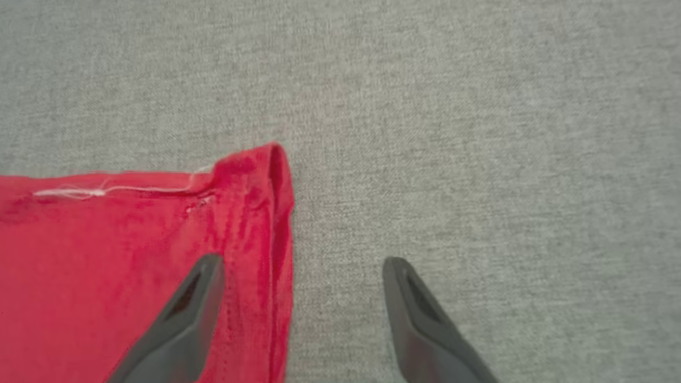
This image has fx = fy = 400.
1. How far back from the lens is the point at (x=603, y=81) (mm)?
143
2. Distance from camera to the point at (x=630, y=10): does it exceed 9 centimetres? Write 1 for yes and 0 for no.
1
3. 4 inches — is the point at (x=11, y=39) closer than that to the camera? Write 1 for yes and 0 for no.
0
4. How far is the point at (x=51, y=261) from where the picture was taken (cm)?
12.3
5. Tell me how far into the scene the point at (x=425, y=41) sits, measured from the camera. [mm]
154
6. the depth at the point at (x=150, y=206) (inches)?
5.0
